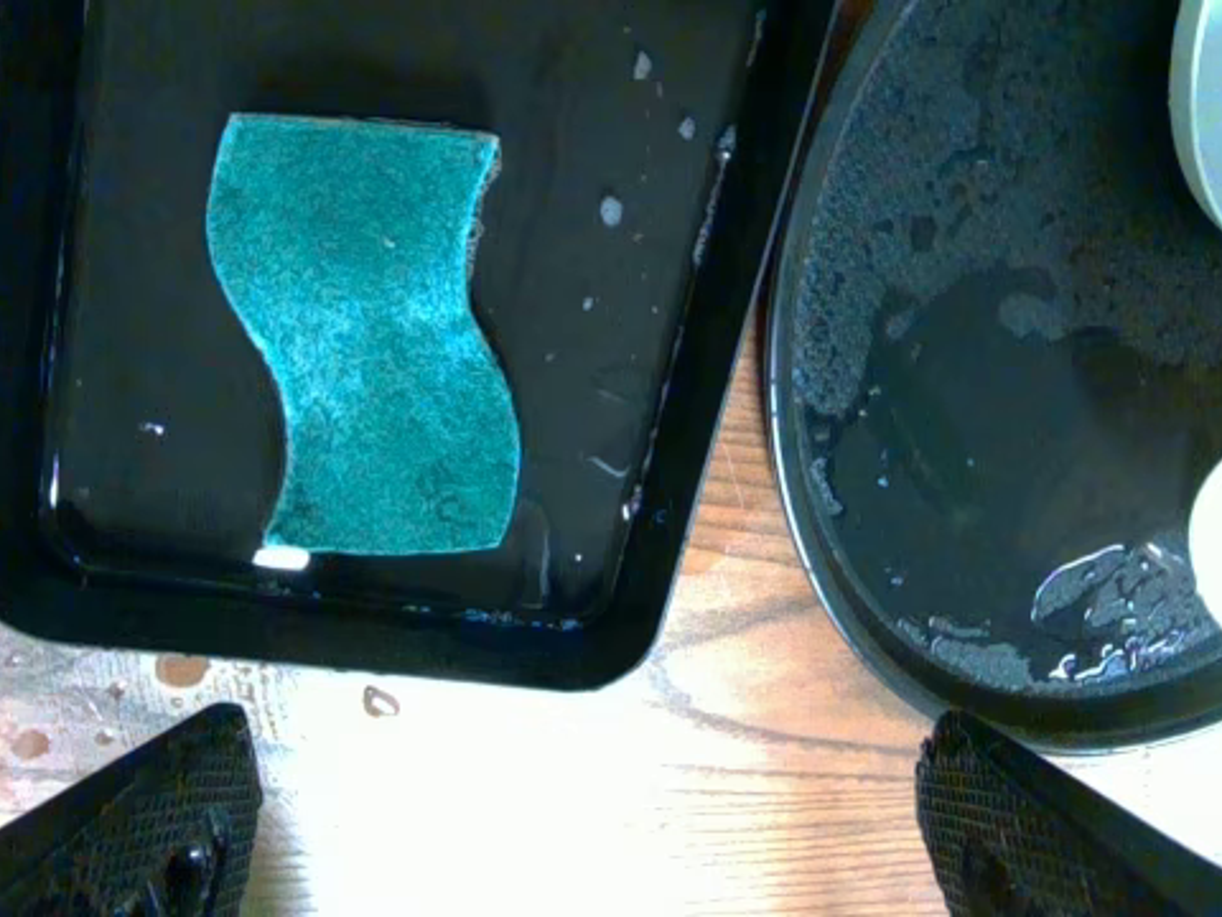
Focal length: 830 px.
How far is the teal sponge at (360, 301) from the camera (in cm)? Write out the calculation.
True span ~ 12.7 cm
Edge pixels: (348, 120), (379, 555)
Span in the image = sqrt((379 - 348)**2 + (555 - 120)**2) = 436 px
Depth = focal length * true span / span in the image = 830 * 12.7 / 436 = 24.2 cm
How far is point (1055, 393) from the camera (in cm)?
31.0
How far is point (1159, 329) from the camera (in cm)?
31.4
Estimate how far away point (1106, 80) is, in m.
0.278
